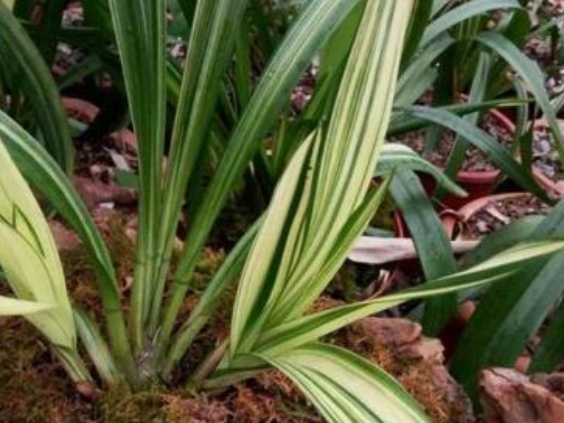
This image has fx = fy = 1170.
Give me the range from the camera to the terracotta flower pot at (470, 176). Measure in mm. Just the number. 1192
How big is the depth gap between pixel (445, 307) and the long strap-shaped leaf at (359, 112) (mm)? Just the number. 183
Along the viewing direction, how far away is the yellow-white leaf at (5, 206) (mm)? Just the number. 641
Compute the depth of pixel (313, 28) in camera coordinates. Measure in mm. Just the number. 784
